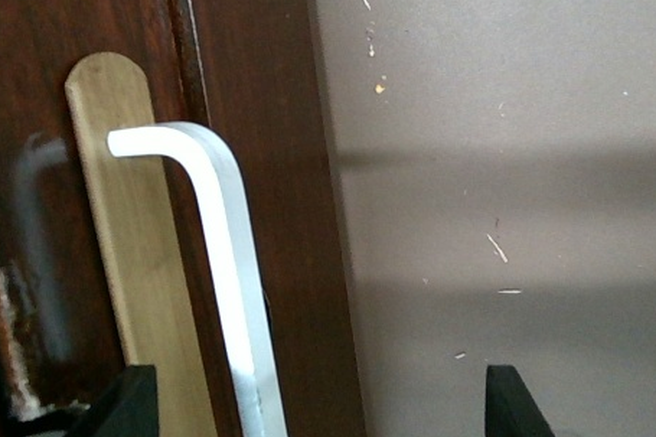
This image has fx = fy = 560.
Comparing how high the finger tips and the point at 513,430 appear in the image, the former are higher.
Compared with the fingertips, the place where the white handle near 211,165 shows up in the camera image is higher.
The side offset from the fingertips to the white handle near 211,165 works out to 2.8 centimeters left.
